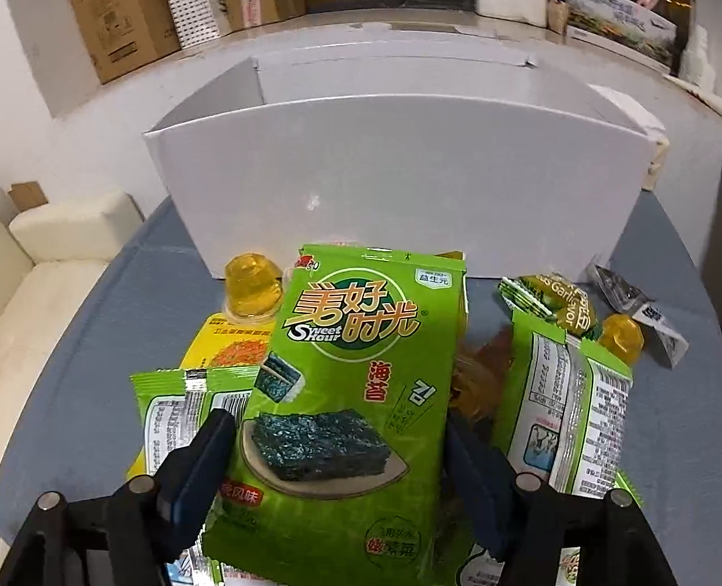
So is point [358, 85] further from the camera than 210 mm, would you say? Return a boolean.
True
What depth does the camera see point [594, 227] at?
Along the camera's viewing axis, point [594, 227] is 180 mm out.
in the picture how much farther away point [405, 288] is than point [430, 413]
The difference in camera distance, point [405, 288] minus point [430, 413], is 33 mm.
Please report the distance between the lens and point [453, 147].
The depth of point [453, 147] is 154 mm.
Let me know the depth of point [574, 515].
The range from the camera to point [574, 515] is 61 mm.
